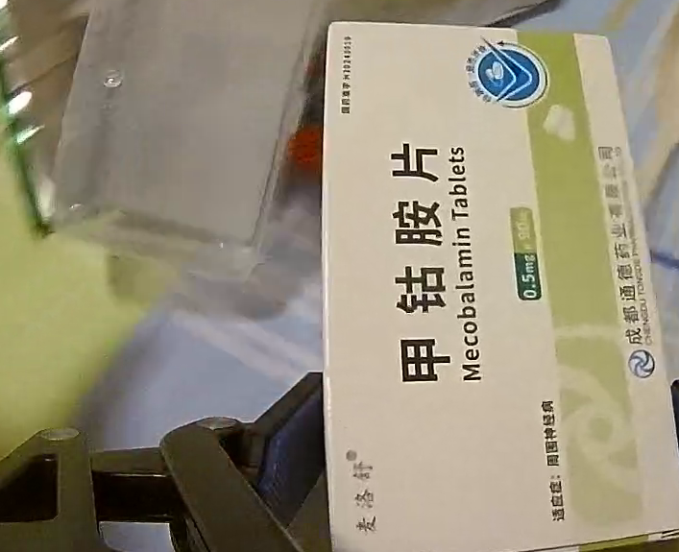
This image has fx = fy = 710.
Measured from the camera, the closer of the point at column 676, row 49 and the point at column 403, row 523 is the point at column 403, row 523.
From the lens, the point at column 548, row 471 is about 111 mm away.
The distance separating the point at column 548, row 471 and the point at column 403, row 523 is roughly 25 mm.
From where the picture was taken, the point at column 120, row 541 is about 143 mm away.
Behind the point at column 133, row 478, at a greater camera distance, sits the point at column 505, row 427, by 26 mm.
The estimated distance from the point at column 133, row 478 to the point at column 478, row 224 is 74 mm.
